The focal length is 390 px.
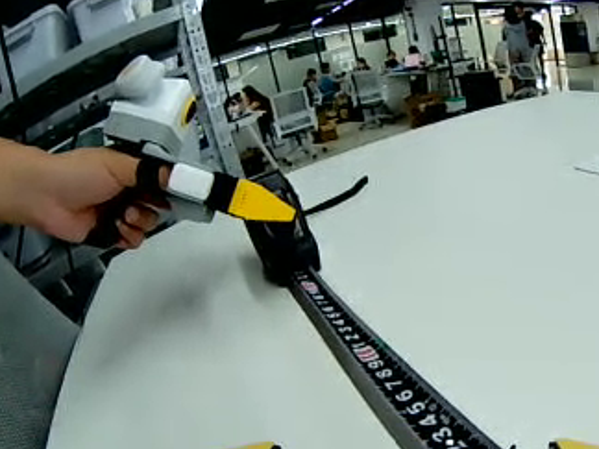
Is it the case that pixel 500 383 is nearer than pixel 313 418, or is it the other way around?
pixel 500 383

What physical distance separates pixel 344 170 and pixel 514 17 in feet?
18.299

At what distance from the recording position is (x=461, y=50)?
4.858 m

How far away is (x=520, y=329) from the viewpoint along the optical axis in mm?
179

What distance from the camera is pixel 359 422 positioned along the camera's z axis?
167 millimetres

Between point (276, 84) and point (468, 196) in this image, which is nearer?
point (468, 196)

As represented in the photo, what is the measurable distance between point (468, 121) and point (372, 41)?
18.617ft

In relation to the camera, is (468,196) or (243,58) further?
(243,58)

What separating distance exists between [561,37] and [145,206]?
634.8 centimetres

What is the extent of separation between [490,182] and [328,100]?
5.658 meters

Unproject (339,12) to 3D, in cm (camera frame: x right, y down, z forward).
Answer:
(40.7, -339.2, 560.4)

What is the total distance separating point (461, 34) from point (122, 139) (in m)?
6.088

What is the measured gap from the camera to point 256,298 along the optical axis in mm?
320

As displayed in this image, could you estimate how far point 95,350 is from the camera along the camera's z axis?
34.5cm

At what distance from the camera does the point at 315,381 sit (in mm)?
205

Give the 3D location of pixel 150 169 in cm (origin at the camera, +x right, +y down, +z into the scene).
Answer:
(-11.7, -4.3, 28.5)

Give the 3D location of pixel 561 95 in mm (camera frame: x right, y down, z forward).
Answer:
(650, -363, 814)

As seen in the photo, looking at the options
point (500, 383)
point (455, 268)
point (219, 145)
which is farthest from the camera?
point (219, 145)

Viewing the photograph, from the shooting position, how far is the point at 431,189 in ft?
1.377

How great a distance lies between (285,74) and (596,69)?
4.693m

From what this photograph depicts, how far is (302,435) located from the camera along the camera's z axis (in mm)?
172

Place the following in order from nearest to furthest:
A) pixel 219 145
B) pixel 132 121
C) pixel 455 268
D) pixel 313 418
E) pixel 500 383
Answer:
pixel 500 383 → pixel 313 418 → pixel 455 268 → pixel 132 121 → pixel 219 145

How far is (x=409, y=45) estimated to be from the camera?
5382mm
